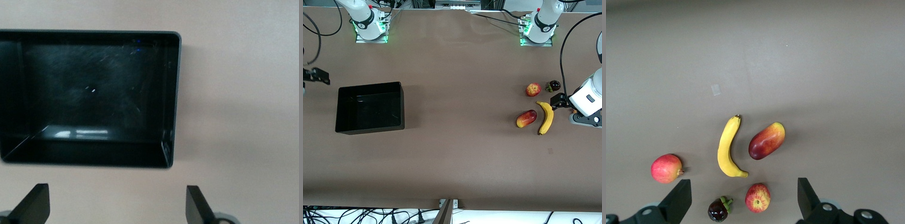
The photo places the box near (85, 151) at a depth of forty-six centimetres.
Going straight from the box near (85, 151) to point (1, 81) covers twenty centimetres.
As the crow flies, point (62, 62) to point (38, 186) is thirty-six centimetres.
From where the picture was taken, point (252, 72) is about forty-eight centimetres away.
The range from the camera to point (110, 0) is forty-three centimetres.
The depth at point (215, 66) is forty-seven centimetres.
